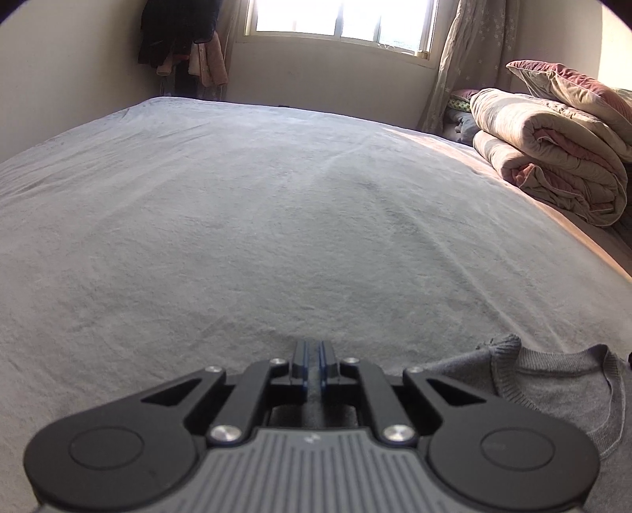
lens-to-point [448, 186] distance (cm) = 48.1
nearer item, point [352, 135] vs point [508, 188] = point [508, 188]
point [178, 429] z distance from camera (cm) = 5.8
